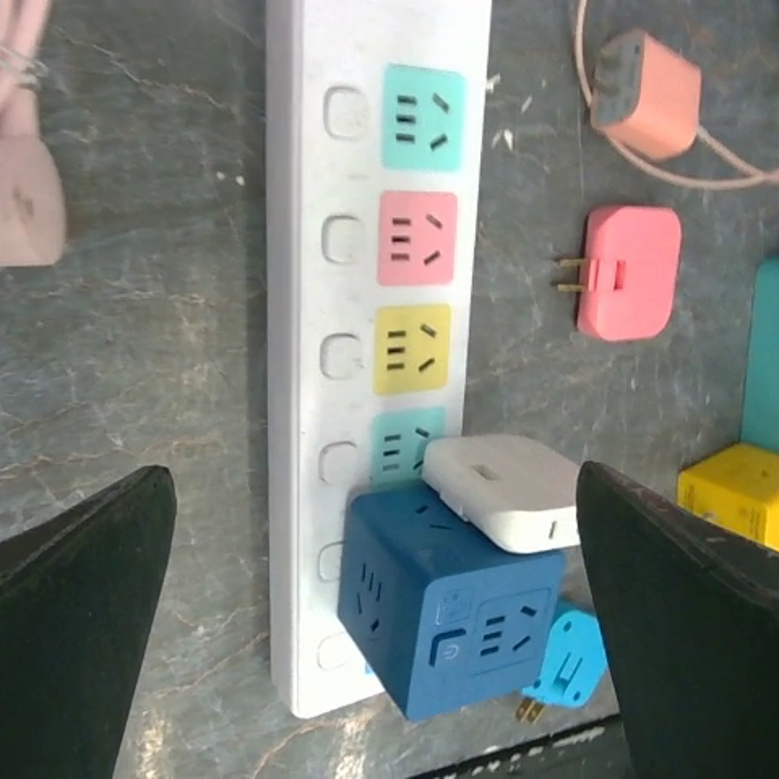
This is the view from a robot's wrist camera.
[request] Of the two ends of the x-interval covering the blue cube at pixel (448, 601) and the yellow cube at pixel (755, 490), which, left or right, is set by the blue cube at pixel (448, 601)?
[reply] left
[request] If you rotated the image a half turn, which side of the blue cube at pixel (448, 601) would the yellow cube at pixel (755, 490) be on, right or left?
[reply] left
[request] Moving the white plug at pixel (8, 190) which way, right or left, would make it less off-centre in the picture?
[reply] right
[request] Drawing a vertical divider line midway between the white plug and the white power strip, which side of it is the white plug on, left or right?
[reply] left
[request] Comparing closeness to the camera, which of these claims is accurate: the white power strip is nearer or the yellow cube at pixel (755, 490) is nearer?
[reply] the white power strip is nearer
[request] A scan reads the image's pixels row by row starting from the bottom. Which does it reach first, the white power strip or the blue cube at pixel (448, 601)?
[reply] the blue cube
